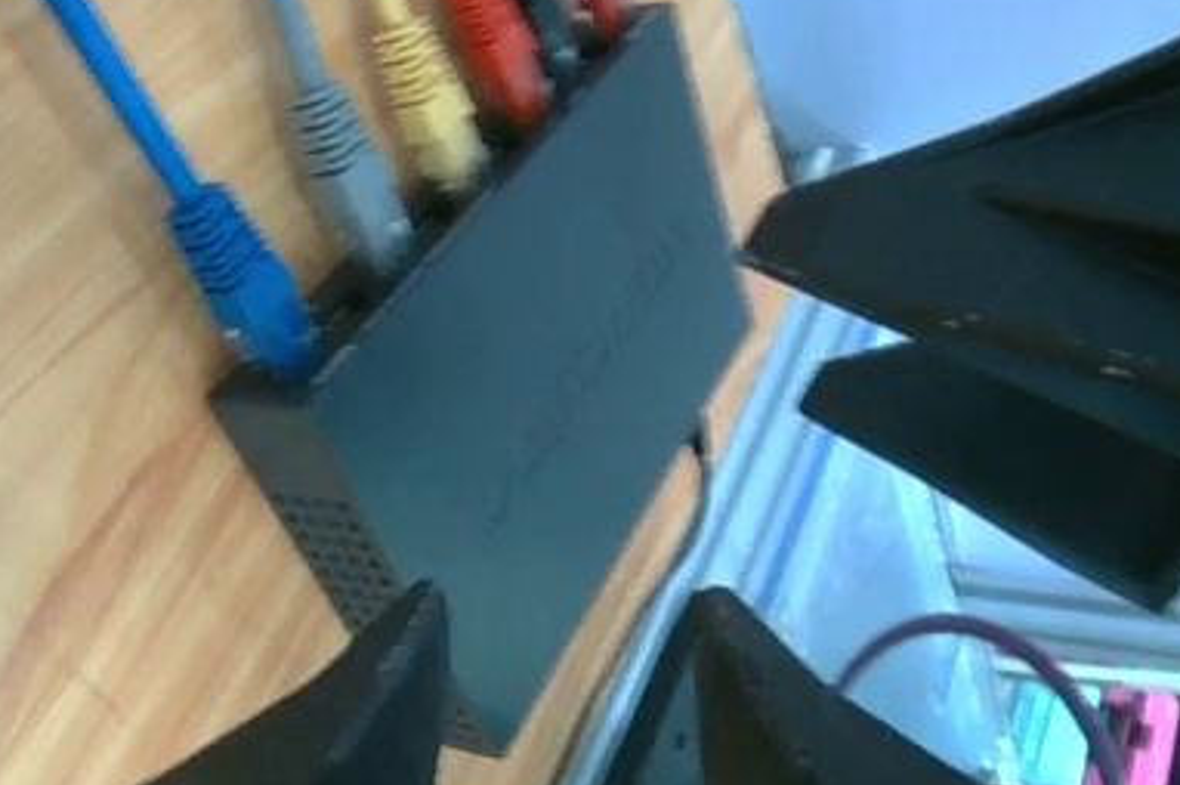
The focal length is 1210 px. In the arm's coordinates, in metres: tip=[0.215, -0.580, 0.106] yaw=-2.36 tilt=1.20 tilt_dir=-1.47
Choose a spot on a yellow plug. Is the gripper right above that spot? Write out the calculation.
Yellow plug: at (421, 84)
Spot straight below the gripper: (95, 564)
Gap right in the picture: about 0.062 m
Gap up in the picture: about 0.089 m
Picture right, in the arm's axes = (cos(yaw), sin(yaw)) = (cos(-2.36), sin(-2.36)) = (-0.710, -0.704)
Picture up, in the arm's axes = (-sin(yaw), cos(yaw)) = (0.704, -0.710)
Move = gap right * picture right + gap up * picture up = 0.062 * (-0.710, -0.704) + 0.089 * (0.704, -0.710) = (0.019, -0.107) m
Goal = tip + move = (0.215, -0.580) + (0.019, -0.107) = (0.234, -0.687) m
Distance to move = sqrt(0.019^2 + (-0.107)^2) = 0.109 m
Lined up (within 0.02 m)? 0.109 >= 0.02, so no
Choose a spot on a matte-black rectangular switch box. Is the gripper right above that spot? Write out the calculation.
Matte-black rectangular switch box: at (483, 434)
Spot straight below the gripper: (95, 564)
Gap right in the picture: about 0.073 m
Gap up in the picture: about 0.020 m
Picture right, in the arm's axes = (cos(yaw), sin(yaw)) = (cos(-2.36), sin(-2.36)) = (-0.710, -0.704)
Picture up, in the arm's axes = (-sin(yaw), cos(yaw)) = (0.704, -0.710)
Move = gap right * picture right + gap up * picture up = 0.073 * (-0.710, -0.704) + 0.020 * (0.704, -0.710) = (-0.038, -0.066) m
Goal = tip + move = (0.215, -0.580) + (-0.038, -0.066) = (0.177, -0.646) m
Distance to move = sqrt((-0.038)^2 + (-0.066)^2) = 0.076 m
Lined up (within 0.02 m)? 0.076 >= 0.02, so no
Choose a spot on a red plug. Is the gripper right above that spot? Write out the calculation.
Red plug: at (498, 44)
Spot straight below the gripper: (95, 564)
Gap right in the picture: about 0.086 m
Gap up in the picture: about 0.102 m
Picture right, in the arm's axes = (cos(yaw), sin(yaw)) = (cos(-2.36), sin(-2.36)) = (-0.710, -0.704)
Picture up, in the arm's axes = (-sin(yaw), cos(yaw)) = (0.704, -0.710)
Move = gap right * picture right + gap up * picture up = 0.086 * (-0.710, -0.704) + 0.102 * (0.704, -0.710) = (0.011, -0.133) m
Goal = tip + move = (0.215, -0.580) + (0.011, -0.133) = (0.226, -0.713) m
Distance to move = sqrt(0.011^2 + (-0.133)^2) = 0.133 m
Lined up (within 0.02 m)? 0.133 >= 0.02, so no
